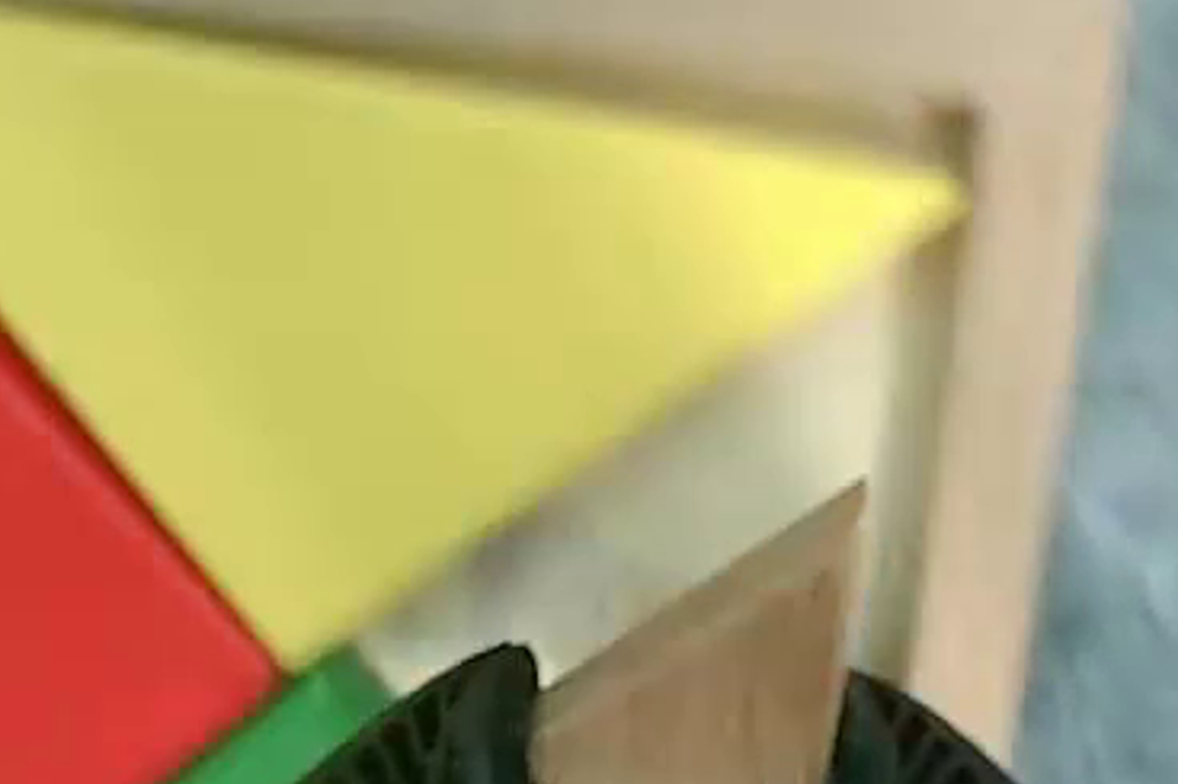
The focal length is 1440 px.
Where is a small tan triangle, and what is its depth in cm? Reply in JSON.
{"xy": [683, 740], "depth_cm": 10.4}
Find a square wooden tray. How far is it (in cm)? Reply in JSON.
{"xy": [974, 59], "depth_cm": 10.7}
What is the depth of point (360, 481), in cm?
11.7
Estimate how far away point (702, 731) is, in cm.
10.4
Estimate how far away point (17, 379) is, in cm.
11.8
